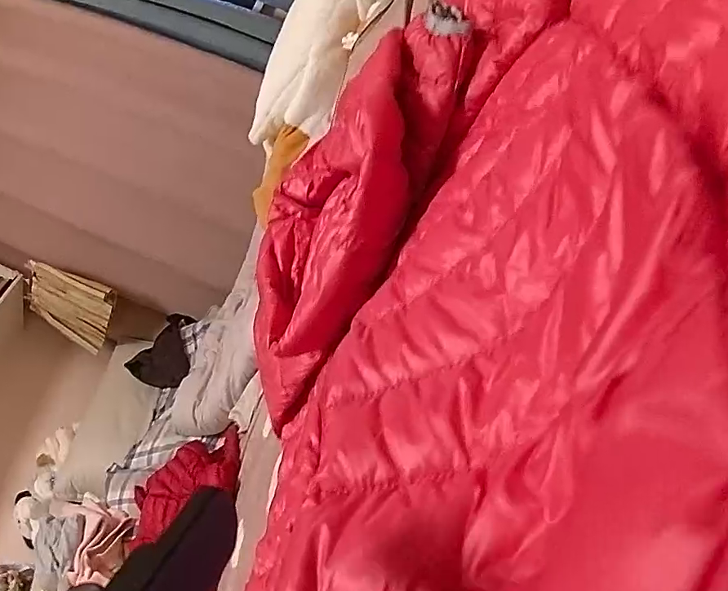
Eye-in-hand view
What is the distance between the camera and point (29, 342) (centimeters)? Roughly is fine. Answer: 158 centimeters.
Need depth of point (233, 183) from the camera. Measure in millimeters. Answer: 1353 millimeters.
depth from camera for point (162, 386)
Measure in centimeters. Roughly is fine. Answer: 125 centimeters.
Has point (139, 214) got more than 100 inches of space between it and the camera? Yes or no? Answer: No.
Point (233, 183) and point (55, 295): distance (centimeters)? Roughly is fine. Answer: 77 centimeters.
